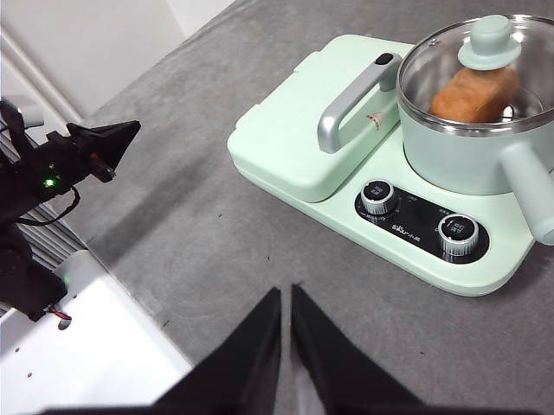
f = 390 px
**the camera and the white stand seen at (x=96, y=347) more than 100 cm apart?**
No.

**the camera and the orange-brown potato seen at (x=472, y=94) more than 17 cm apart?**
Yes.

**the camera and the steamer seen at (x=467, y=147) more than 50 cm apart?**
No.

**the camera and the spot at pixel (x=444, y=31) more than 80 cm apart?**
No.

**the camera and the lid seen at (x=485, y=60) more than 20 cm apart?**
Yes.

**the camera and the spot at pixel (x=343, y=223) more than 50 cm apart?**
No.

